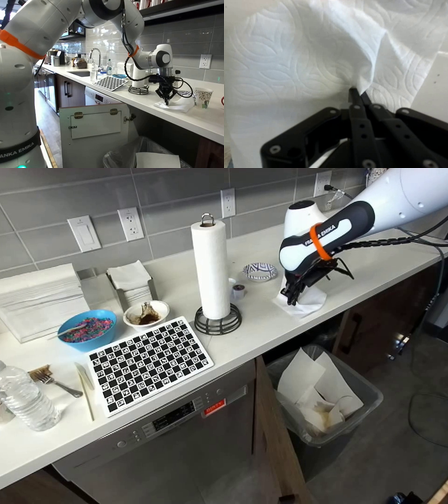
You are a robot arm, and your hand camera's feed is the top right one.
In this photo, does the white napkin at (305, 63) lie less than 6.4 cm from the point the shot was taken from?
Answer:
No
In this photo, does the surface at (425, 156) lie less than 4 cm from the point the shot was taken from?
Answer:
No
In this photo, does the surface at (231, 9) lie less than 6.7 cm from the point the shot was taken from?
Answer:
No
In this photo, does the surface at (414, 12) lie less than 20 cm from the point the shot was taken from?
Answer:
Yes
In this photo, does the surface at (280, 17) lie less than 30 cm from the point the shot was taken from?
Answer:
Yes
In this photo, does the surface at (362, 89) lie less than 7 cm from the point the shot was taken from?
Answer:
No
